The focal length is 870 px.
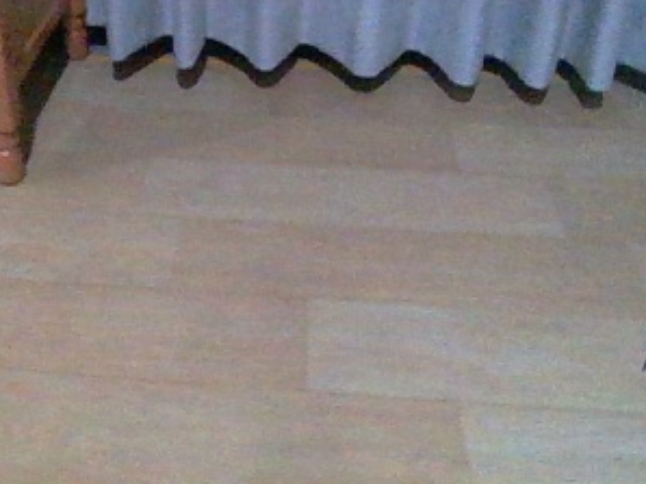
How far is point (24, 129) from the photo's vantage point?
1.144 meters

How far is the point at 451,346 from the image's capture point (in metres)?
0.892

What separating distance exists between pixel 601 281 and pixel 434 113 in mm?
374

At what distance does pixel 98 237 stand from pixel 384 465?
1.388 ft

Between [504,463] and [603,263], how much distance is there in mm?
320

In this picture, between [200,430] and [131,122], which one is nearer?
[200,430]

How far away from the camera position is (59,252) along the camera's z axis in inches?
37.73

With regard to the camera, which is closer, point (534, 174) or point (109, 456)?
point (109, 456)

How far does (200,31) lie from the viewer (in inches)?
46.78

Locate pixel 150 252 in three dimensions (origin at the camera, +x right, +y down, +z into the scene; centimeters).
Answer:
(-19.5, 1.2, 97.0)

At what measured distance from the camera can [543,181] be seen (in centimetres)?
113.2

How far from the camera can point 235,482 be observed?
74.1cm

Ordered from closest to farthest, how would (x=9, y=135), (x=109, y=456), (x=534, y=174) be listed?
1. (x=109, y=456)
2. (x=9, y=135)
3. (x=534, y=174)

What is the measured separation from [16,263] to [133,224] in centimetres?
14.3

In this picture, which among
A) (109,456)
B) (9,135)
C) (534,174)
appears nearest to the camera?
(109,456)

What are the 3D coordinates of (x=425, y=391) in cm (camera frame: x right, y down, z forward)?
(9.4, 13.8, 84.3)

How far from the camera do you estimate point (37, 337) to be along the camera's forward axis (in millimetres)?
855

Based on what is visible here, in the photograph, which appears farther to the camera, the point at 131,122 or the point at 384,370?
the point at 131,122

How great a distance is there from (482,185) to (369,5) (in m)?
0.284

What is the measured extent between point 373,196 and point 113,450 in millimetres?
473

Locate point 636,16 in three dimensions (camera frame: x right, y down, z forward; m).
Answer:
(0.428, -0.311, 1.208)

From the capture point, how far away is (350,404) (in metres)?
0.822

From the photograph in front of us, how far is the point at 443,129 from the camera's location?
3.998ft
